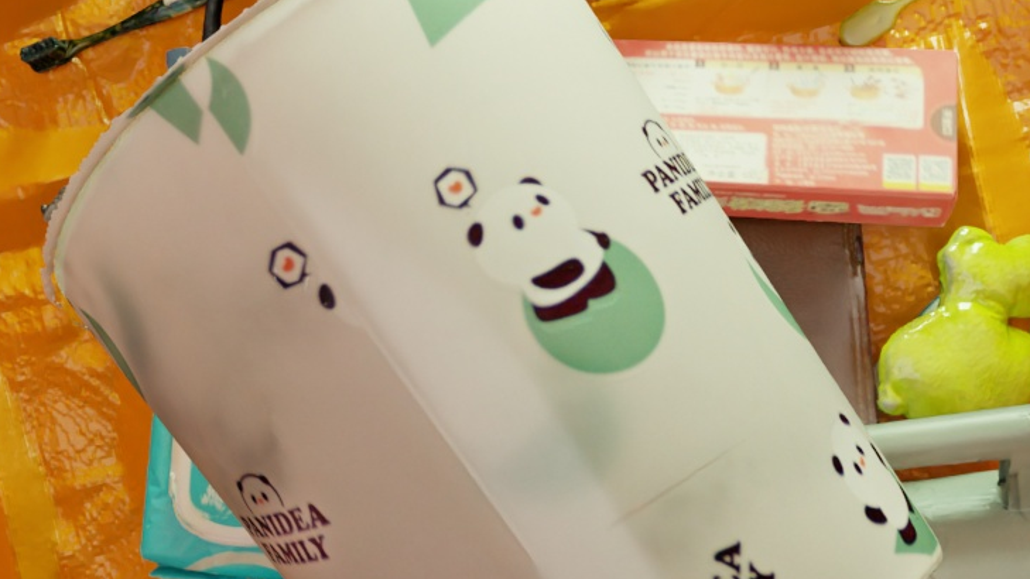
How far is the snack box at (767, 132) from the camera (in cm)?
56.2
